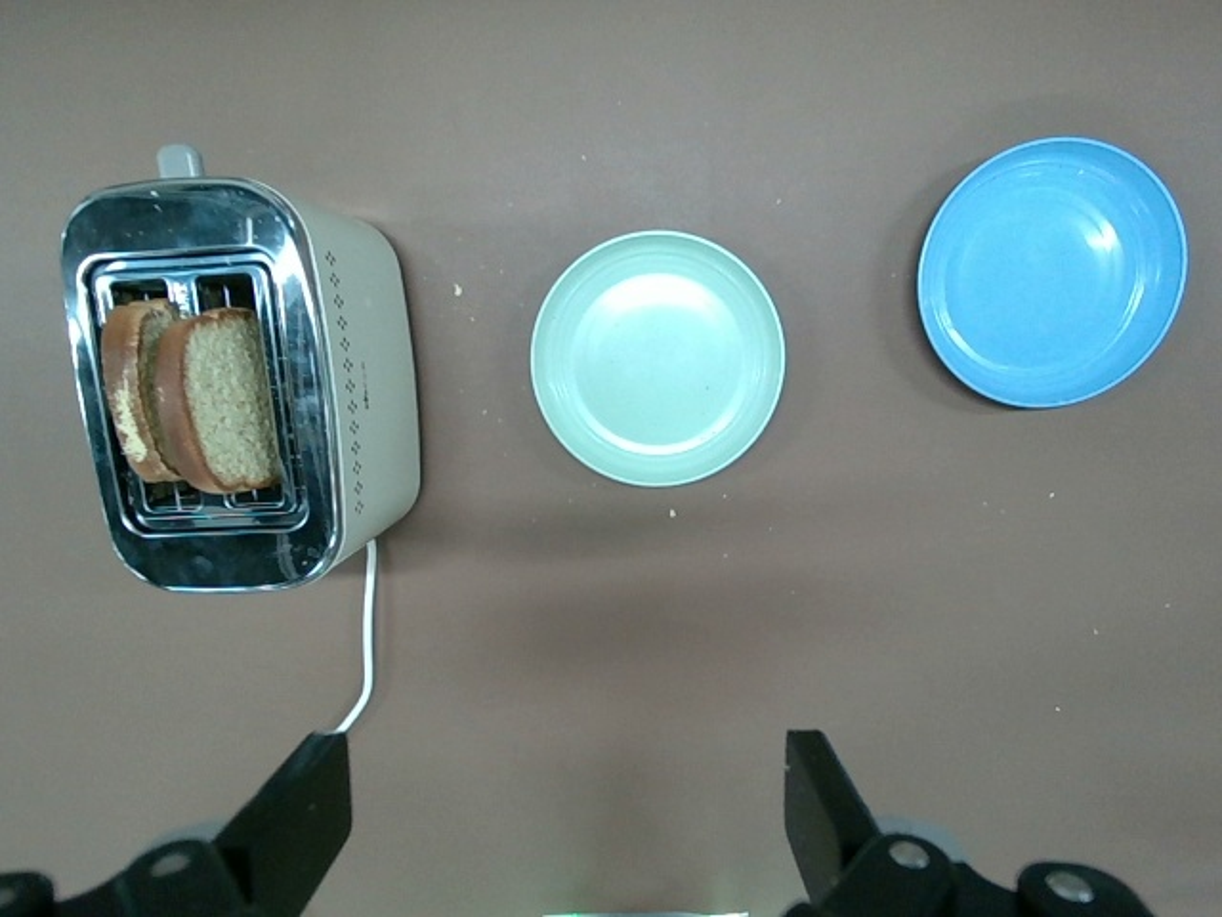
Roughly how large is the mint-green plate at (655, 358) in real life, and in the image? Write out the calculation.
Physical span ≈ 20.0 cm
Edge pixels: (529, 359), (785, 359)
Apparent span = 785 - 529 = 256 px
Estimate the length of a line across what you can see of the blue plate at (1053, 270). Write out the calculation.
Physical span ≈ 19.9 cm
Edge pixels: (1053, 138), (1053, 407)
Apparent span = 407 - 138 = 269 px
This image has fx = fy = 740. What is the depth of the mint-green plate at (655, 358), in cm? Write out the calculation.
Depth = focal length · physical span / apparent span = 740 · 20.0 / 256 = 57.8 cm
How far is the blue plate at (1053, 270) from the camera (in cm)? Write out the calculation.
Depth = focal length · physical span / apparent span = 740 · 19.9 / 269 = 54.7 cm
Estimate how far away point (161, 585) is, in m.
0.463
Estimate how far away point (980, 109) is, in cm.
55.4
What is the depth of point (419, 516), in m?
0.635
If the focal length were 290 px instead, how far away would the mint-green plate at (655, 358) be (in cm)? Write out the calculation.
Depth = focal length · physical span / apparent span = 290 · 20.0 / 256 = 22.7 cm
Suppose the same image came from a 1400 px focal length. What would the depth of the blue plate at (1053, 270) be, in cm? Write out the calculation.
Depth = focal length · physical span / apparent span = 1400 · 19.9 / 269 = 103.6 cm
